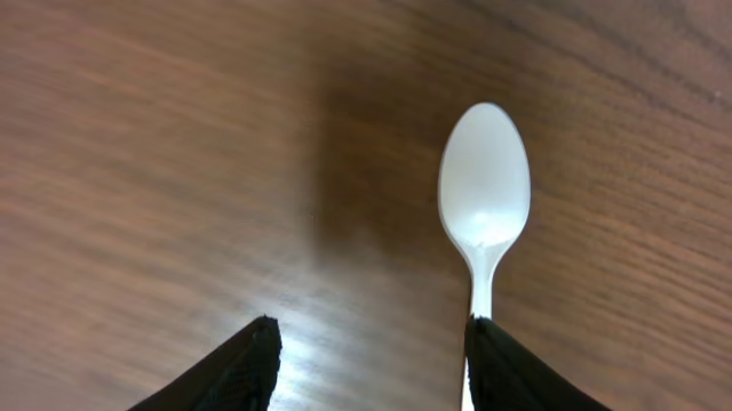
- Is the separation between the surface at (703, 300) and the camera under 10 inches?
- Yes
- The surface at (665, 160) is how far from the camera?
- 6.1 inches
- For this image, determine the depth of the surface at (702, 61).
- 6.0 inches
- I'm wondering how far the surface at (703, 300) is from the surface at (558, 17).
- 5.4 inches
- what is distance of the surface at (257, 174) to the camera
- 6.1 inches
- Does the surface at (558, 17) sit beyond the 10 inches mark from the camera?
- No
- Estimate the camera's range to the surface at (374, 272).
- 6.2 inches
- Checking: how far is the surface at (378, 364) from my camera right now?
- 6.3 inches
